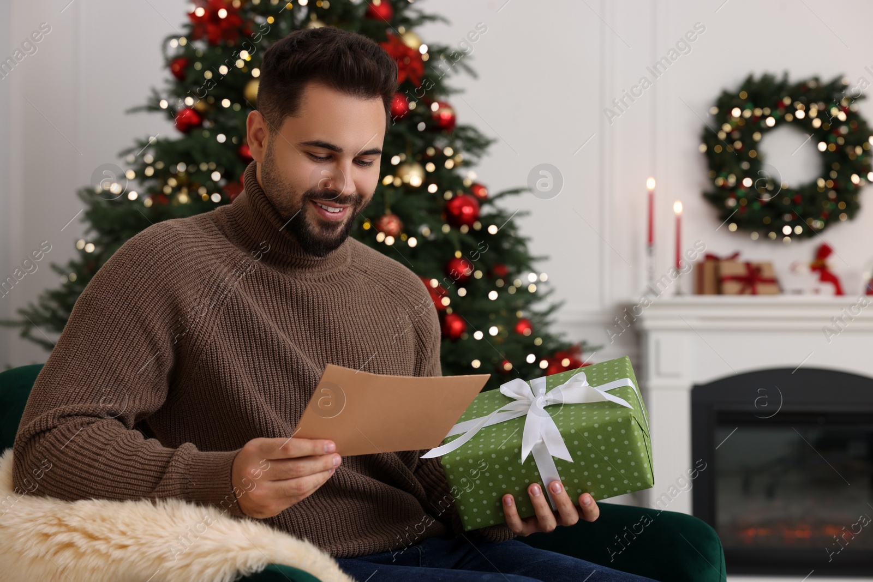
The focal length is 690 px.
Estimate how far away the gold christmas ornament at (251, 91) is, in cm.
216.0
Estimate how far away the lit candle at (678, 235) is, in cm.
283.0
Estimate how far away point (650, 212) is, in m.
2.932
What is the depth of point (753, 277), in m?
2.893
